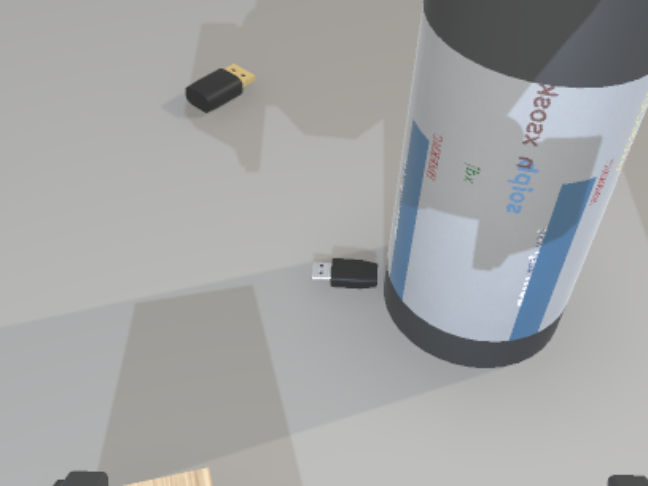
Operator: which one is more distant the spot at pixel (x=284, y=150) or the bottle at (x=518, y=145)
Robot: The spot at pixel (x=284, y=150)
Operator: Checking: how far is the spot at pixel (x=233, y=411) from my camera right now, in centimetres?
Robot: 24.6 centimeters
Operator: Looking at this photo, would you say the spot at pixel (x=266, y=451) is nearer to the camera than the plug at (x=346, y=273)?
Robot: Yes
Operator: Which is nearer in depth, the spot at pixel (x=535, y=278) or the spot at pixel (x=2, y=187)?
Robot: The spot at pixel (x=535, y=278)
Operator: Relative to the camera, is the spot at pixel (x=109, y=395) nearer than the spot at pixel (x=258, y=145)?
Robot: Yes
Operator: Calculate the distance from the spot at pixel (x=2, y=187) to the bottle at (x=518, y=145). Measure in centimetres.
Robot: 21.4 centimeters
Operator: What's the straight distance from the plug at (x=346, y=273) over to the spot at pixel (x=233, y=411), in centimetres?
Robot: 6.7 centimeters
